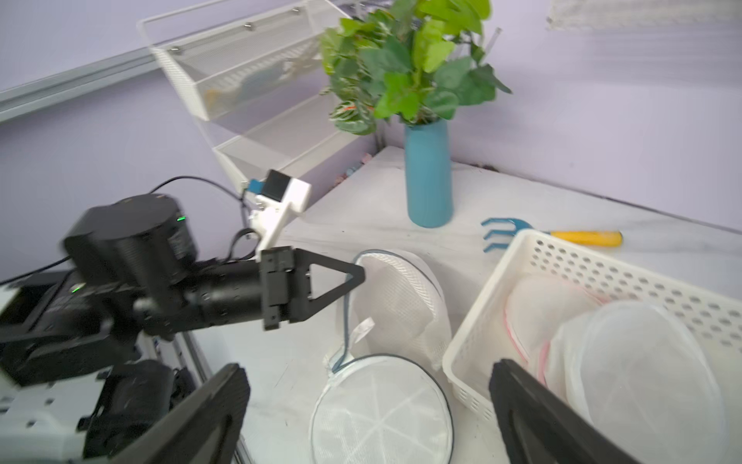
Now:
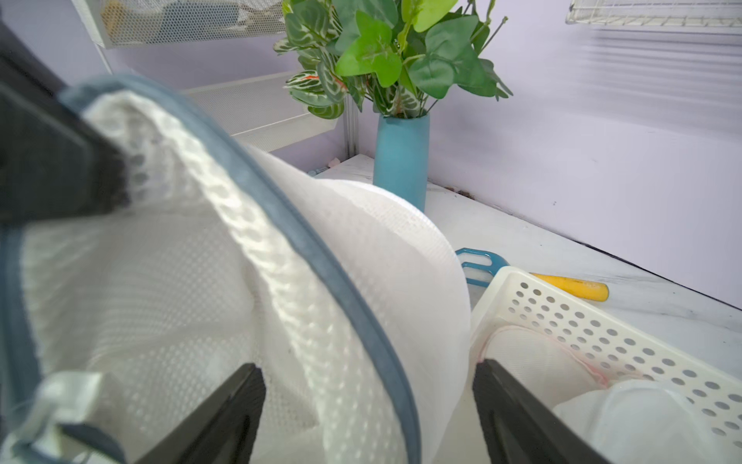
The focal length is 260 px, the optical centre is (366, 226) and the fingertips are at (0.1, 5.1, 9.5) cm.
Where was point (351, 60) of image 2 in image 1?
[382, 106]
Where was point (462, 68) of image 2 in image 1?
[463, 94]
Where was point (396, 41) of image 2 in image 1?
[412, 79]
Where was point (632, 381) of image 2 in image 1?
[621, 302]
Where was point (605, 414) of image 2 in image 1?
[592, 325]
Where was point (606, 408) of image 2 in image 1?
[593, 321]
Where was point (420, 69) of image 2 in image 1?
[432, 99]
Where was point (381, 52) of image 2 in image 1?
[403, 94]
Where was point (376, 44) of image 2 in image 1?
[399, 91]
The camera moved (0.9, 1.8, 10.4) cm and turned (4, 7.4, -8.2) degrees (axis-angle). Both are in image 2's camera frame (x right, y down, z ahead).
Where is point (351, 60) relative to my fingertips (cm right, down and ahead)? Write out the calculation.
Match in image 1: (382, 106)
Lens distortion: small
With the camera's turn undone = (382, 106) rotated by (-4, -7.4, 8.2) degrees = (364, 129)
Parallax in y = 129 - 60 = 69 px
Pixels from centre = 129 - 226 = -97 px
Depth = (focal length · move down - pixels from centre · move ahead) / parallax = (260 · 1.8 - (-97) · 10.4) / 69 = (468 - (-1008.8)) / 69 = 1476.8 / 69 = 21.4 cm
Right of the camera ≈ -1.3 cm
Down from the camera ≈ -12.7 cm
From the fingertips = (right, down, depth) - fingertips = (-1.3, -12.7, 21.4) - (0.1, 5.1, 9.5) = (-1.4, -17.8, 11.9) cm
Would closing now pinch that exact spot? no
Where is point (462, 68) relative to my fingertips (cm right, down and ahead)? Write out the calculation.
Match in image 1: (463, 94)
Lens distortion: small
With the camera's turn undone = (463, 94) rotated by (-4, -7.4, 8.2) degrees = (439, 133)
Parallax in y = 133 - 68 = 65 px
Pixels from centre = 133 - 226 = -93 px
Depth = (focal length · move down - pixels from centre · move ahead) / parallax = (260 · 1.8 - (-93) · 10.4) / 65 = (468 - (-967.2)) / 65 = 1435.2 / 65 = 22.1 cm
Right of the camera ≈ 8.2 cm
Down from the camera ≈ -12.5 cm
From the fingertips = (right, down, depth) - fingertips = (8.2, -12.5, 22.1) - (0.1, 5.1, 9.5) = (8.1, -17.6, 12.6) cm
Would closing now pinch that exact spot? no
